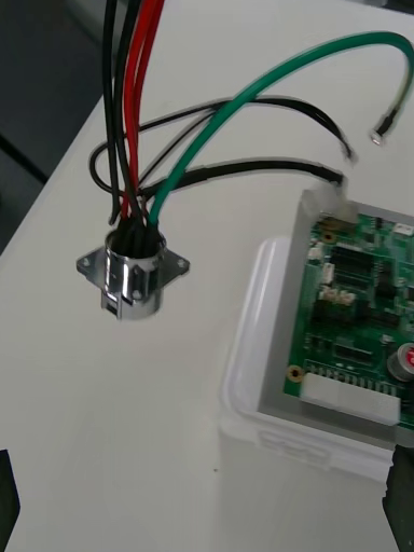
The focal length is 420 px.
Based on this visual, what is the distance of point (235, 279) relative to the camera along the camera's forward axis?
0.437 m

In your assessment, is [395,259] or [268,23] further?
[268,23]

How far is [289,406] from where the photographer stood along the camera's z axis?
0.227 metres

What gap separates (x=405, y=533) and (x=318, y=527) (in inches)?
10.53

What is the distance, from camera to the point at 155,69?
1.965ft

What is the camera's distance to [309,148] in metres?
0.534

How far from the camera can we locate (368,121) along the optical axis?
1.858 feet

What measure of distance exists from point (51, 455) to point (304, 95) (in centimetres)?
53.6

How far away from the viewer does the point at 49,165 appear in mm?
1377

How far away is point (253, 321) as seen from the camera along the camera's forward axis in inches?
11.44

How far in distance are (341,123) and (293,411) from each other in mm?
456

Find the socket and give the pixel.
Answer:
(132, 273)

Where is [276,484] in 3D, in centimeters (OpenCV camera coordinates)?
(5.6, 16.7, 33.8)

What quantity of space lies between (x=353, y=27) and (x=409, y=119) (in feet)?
0.734

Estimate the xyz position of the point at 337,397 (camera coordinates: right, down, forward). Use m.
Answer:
(0.069, 0.064, 0.224)

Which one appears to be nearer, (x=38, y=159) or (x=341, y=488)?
(x=341, y=488)

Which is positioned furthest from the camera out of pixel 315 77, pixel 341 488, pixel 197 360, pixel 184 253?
pixel 315 77

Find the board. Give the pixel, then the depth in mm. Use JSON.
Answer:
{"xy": [410, 305], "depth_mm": 266}

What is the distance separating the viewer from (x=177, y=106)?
562 mm
